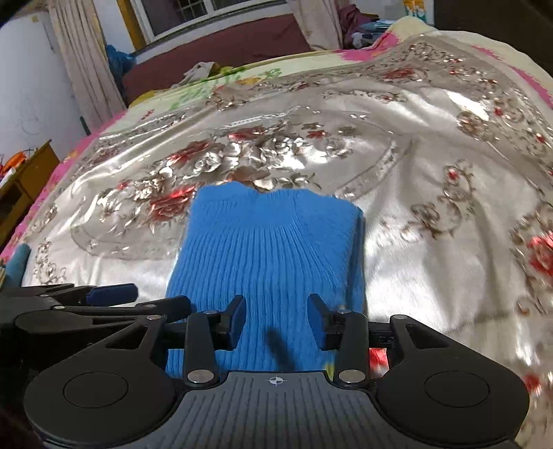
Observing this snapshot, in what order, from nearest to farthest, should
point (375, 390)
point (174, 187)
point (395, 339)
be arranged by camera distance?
point (375, 390) < point (395, 339) < point (174, 187)

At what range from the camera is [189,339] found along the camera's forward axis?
0.240ft

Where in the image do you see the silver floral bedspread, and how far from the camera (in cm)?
[415,214], 25.9 cm

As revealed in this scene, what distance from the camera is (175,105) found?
0.885 metres

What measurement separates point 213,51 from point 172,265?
6.849ft

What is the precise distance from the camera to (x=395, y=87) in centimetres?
48.1

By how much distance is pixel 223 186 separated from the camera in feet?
1.121

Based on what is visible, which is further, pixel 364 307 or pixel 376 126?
pixel 376 126

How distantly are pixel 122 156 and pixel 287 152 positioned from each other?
18.25 inches

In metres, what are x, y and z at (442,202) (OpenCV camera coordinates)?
(0.201, -0.044, 0.265)

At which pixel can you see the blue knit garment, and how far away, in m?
(270, 256), 0.227 m

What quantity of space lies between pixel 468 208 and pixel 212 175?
0.392 meters

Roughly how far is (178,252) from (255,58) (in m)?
1.946

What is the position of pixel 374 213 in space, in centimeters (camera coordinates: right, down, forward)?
(10.8, -2.8, 27.4)

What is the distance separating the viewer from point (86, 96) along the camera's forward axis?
1616mm

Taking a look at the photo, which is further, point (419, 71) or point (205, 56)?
point (205, 56)

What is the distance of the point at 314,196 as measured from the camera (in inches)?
11.06

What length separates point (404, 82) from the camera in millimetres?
487

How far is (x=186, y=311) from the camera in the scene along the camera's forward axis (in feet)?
0.600
